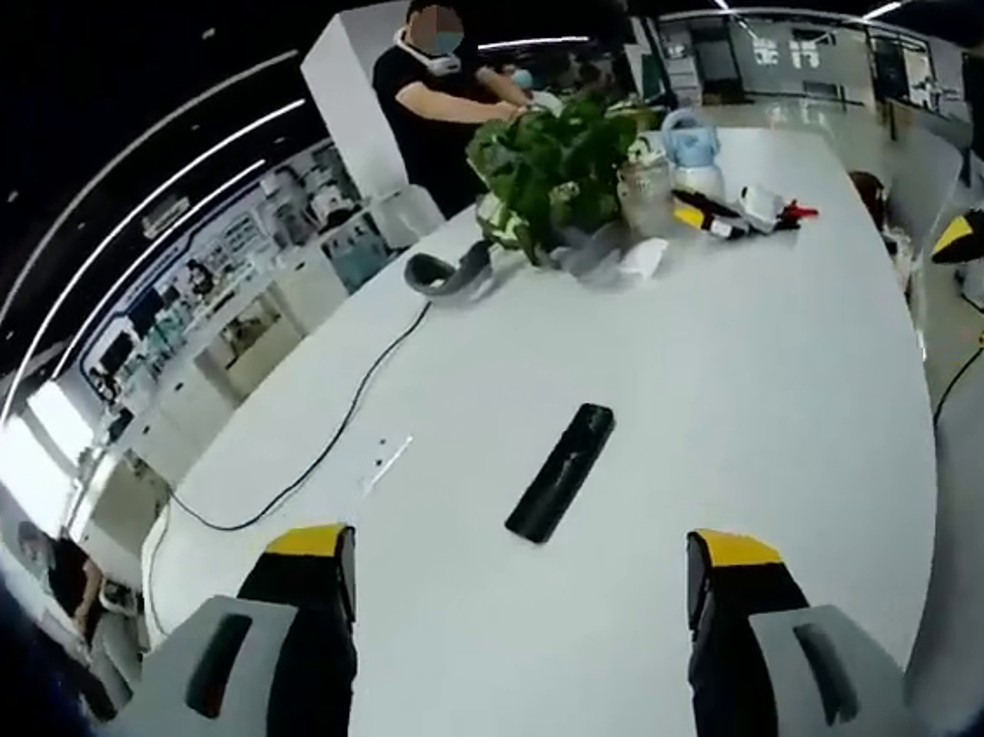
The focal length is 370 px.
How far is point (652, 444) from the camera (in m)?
0.32
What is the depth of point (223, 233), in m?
3.46
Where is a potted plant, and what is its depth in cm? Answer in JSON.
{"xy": [553, 164], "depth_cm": 52.1}
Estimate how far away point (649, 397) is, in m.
0.36
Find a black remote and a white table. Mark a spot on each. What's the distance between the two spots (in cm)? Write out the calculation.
Black remote: at (560, 471), depth ≈ 32.2 cm
White table: at (767, 355), depth ≈ 33.7 cm
Gap across the image ≈ 25.4 cm
Depth gap = 33.7 - 32.2 = 1.5 cm
Total distance = √(gap across the image² + depth gap²) = √(25.4² + 1.5²) = 25.4 cm
